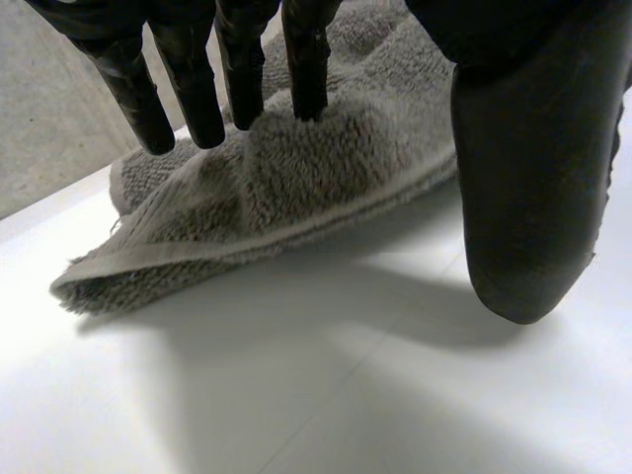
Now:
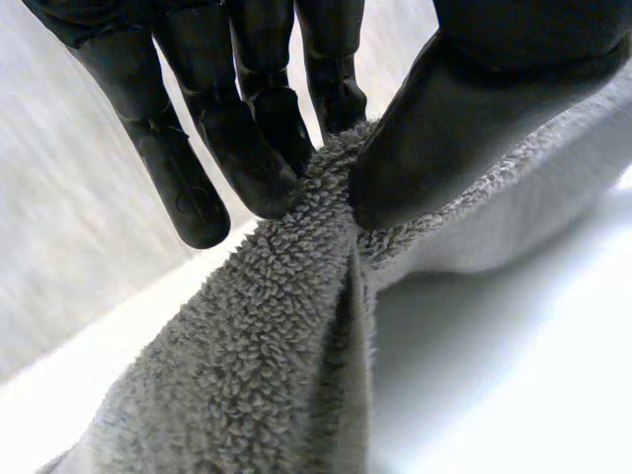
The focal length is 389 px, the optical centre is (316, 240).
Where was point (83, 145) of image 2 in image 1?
out of view
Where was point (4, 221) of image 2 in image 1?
out of view
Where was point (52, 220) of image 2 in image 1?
out of view
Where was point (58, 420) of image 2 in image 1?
out of view
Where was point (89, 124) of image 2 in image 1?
out of view
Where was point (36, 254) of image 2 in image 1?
out of view
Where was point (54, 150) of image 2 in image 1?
out of view
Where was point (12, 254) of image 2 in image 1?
out of view
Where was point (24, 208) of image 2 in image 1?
out of view
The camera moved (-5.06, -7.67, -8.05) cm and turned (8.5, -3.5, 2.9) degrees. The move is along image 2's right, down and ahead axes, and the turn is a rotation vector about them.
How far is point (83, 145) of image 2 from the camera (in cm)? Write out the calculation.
Same point in image 1: out of view, so can't triangulate
Depth ≈ 54.0 cm
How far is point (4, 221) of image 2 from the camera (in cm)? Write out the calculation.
Same point in image 1: out of view, so can't triangulate
Depth ≈ 49.3 cm
